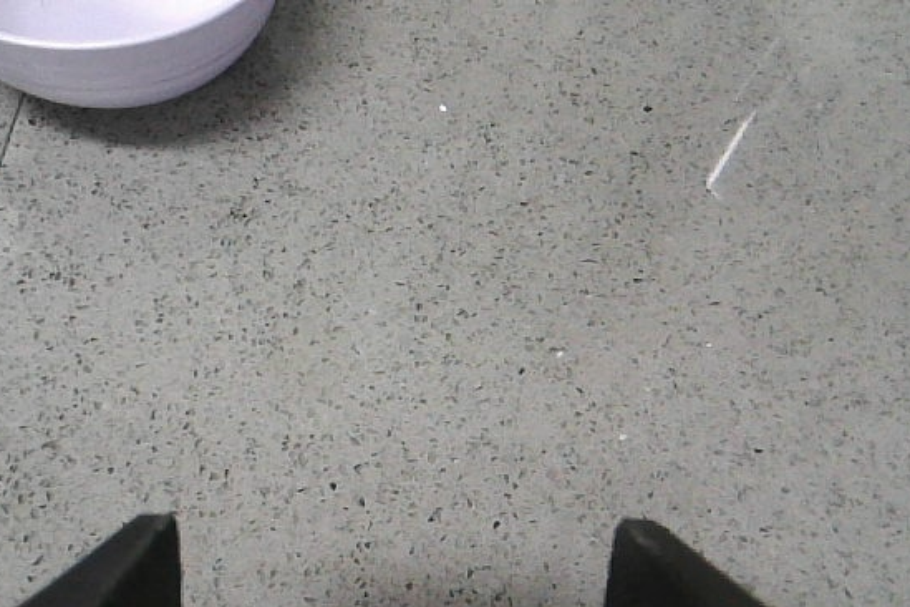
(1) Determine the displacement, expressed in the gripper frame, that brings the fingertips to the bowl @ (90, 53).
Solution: Left 90 millimeters, up 71 millimeters, forward 164 millimeters.
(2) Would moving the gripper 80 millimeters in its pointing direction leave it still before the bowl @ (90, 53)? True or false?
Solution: True.
